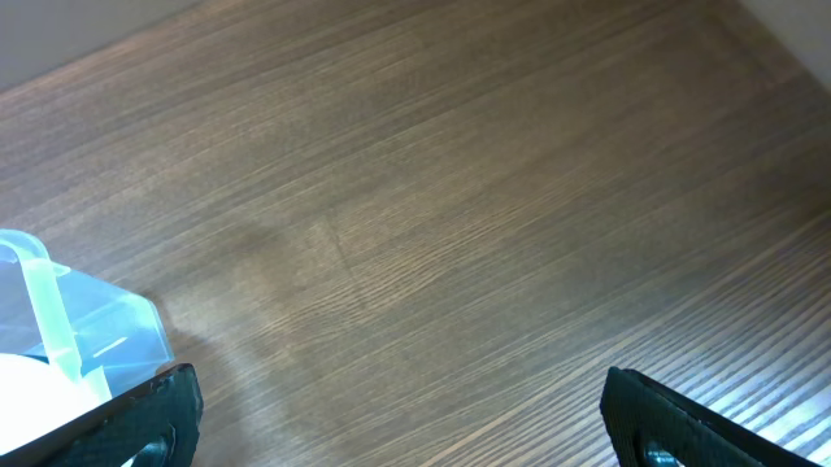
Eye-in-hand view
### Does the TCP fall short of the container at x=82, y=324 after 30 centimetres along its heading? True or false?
false

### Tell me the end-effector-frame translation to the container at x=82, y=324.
21.2 centimetres to the left, 9.4 centimetres down, 14.5 centimetres forward

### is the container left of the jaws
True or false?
true

